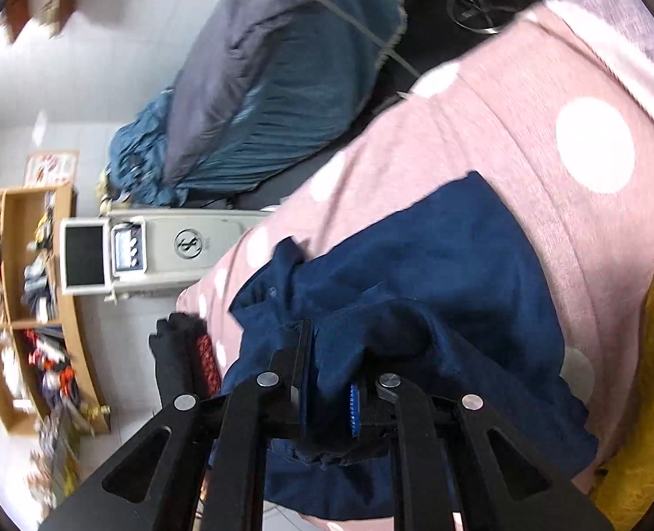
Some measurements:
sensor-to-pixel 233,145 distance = 105 centimetres.
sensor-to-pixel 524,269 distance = 14 centimetres.
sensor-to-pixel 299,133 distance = 101 centimetres.
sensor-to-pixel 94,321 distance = 125 centimetres.
